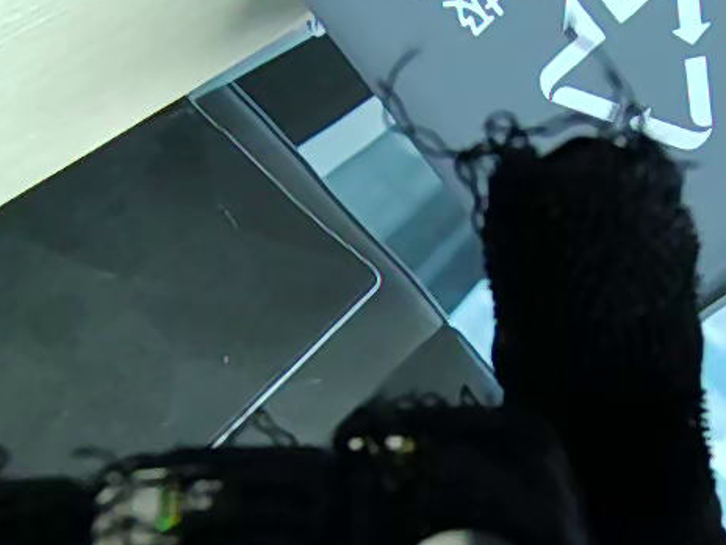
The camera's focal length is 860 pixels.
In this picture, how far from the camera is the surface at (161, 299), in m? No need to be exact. 0.50
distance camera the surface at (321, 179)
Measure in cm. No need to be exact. 58
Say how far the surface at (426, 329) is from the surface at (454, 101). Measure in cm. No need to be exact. 20
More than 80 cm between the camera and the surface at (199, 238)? no
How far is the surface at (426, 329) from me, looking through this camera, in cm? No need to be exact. 56
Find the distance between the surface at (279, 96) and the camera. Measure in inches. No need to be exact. 24
